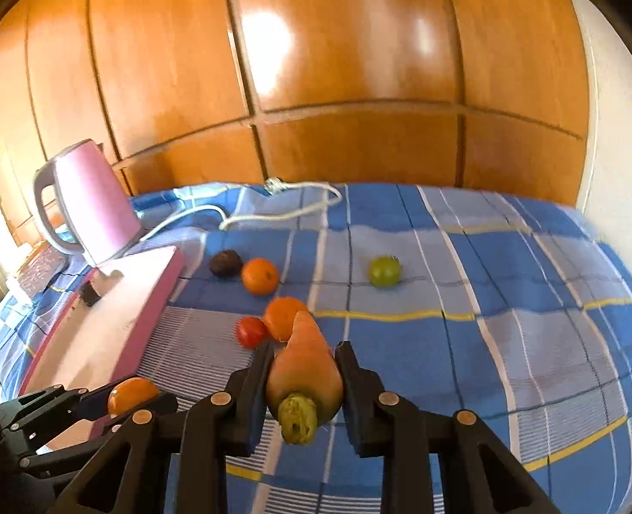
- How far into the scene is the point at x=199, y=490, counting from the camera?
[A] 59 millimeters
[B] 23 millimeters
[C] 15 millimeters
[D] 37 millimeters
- D
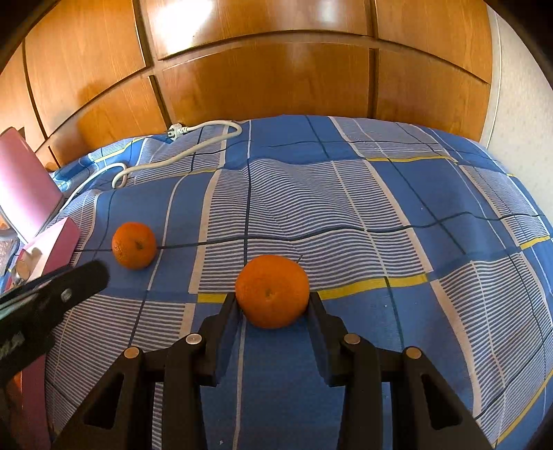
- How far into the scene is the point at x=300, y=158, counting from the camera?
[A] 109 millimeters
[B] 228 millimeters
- B
